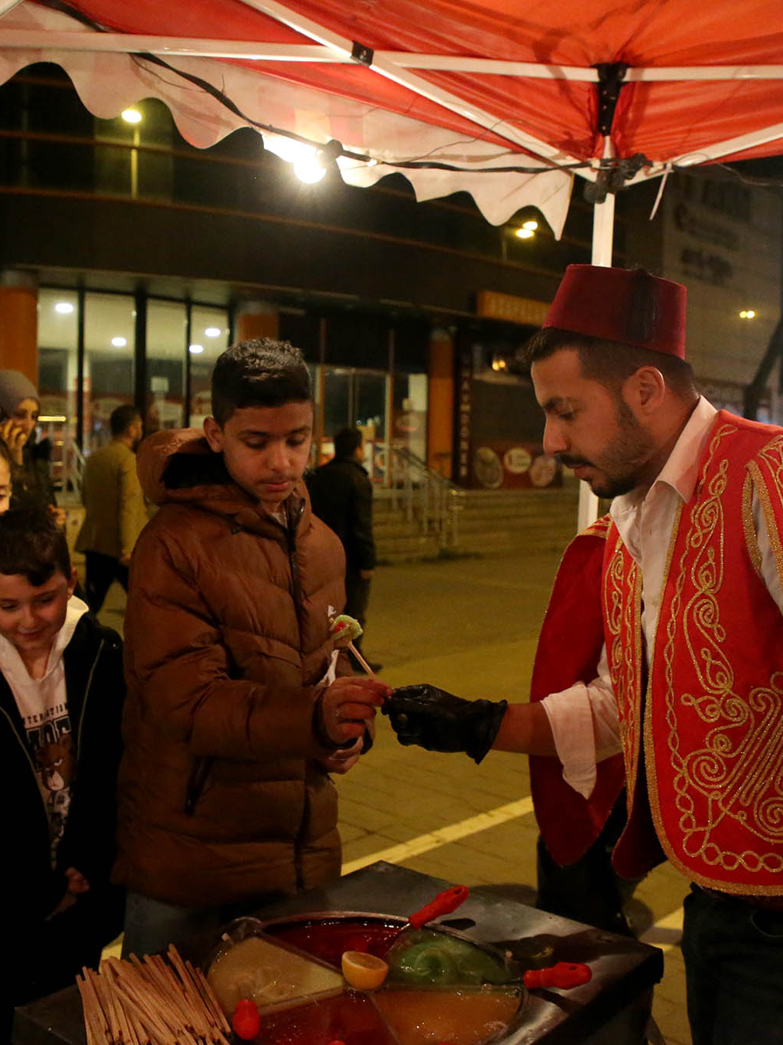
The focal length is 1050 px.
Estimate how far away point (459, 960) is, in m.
1.718
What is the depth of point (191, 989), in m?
1.622
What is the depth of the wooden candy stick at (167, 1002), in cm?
162.4
